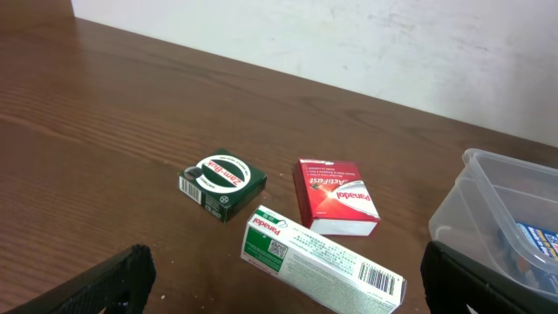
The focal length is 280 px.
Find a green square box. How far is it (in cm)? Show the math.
Position in the image: (221, 182)
Endpoints: (197, 163), (249, 201)
Apparent span = √((249 − 197)² + (201 − 163)²) = 64 px
Actual span ≈ 6.6 cm
Distance from the camera = focal length × actual span ÷ apparent span = 280 × 6.6 ÷ 64 = 28.9 cm
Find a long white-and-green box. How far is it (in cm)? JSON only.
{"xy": [342, 279], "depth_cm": 20.0}
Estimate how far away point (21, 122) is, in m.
0.330
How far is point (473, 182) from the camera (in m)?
0.256
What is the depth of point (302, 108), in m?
0.487
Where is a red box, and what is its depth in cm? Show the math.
Position in the image: (336, 205)
Endpoints: (297, 196), (371, 198)
Apparent span = √((371 − 297)² + (198 − 196)²) = 74 px
Actual span ≈ 7.7 cm
Distance from the camera = focal length × actual span ÷ apparent span = 280 × 7.7 ÷ 74 = 29.1 cm
